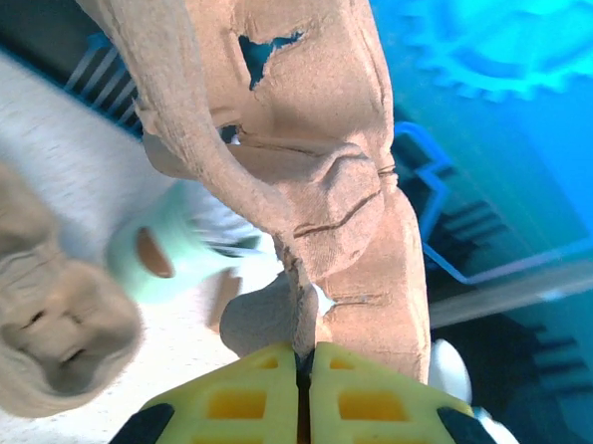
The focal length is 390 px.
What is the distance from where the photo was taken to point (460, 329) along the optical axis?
0.923 metres

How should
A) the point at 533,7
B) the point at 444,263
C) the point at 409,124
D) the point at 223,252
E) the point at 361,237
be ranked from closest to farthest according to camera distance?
1. the point at 361,237
2. the point at 223,252
3. the point at 533,7
4. the point at 409,124
5. the point at 444,263

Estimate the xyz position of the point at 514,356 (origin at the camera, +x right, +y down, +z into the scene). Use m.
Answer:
(0.464, 0.287, 0.814)

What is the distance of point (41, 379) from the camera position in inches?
10.88

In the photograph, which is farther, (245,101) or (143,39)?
(245,101)

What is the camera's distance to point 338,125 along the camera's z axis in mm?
129

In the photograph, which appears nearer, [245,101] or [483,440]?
[483,440]

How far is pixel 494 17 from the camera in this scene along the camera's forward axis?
0.416 meters

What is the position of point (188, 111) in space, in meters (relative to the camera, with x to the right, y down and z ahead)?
(-0.021, -0.022, 0.077)

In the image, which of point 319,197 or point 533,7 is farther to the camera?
point 533,7

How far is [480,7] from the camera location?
40.9 centimetres

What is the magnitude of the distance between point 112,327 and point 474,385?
0.791 m

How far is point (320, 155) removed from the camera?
0.104 m

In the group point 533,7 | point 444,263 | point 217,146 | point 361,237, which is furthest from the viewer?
point 444,263

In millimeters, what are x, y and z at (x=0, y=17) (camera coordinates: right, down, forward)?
(-332, -230, 433)

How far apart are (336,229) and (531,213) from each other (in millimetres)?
701

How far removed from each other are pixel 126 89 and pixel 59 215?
7.38 inches

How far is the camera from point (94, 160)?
1.578 feet

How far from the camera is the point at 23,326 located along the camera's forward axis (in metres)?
0.308

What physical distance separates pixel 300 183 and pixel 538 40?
476mm

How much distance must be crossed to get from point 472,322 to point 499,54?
65.7 centimetres

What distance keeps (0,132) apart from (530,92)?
62.3cm

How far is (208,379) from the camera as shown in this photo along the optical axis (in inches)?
2.80
